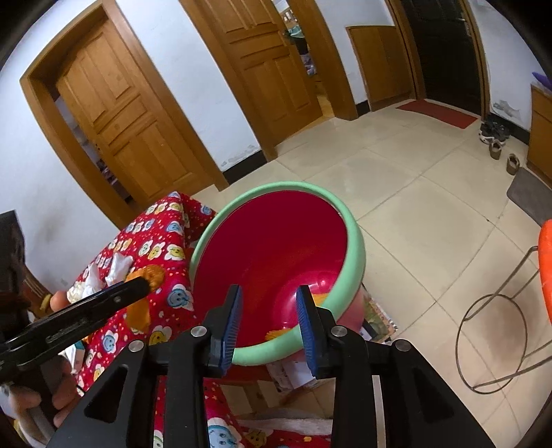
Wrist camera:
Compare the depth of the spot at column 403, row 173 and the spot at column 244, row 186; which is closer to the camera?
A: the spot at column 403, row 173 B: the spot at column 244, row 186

A

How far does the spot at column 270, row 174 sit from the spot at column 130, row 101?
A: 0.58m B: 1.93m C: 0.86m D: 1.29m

D

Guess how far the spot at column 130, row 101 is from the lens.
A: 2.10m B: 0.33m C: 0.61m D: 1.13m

D

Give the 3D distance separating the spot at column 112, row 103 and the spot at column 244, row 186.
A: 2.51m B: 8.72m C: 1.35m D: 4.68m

C

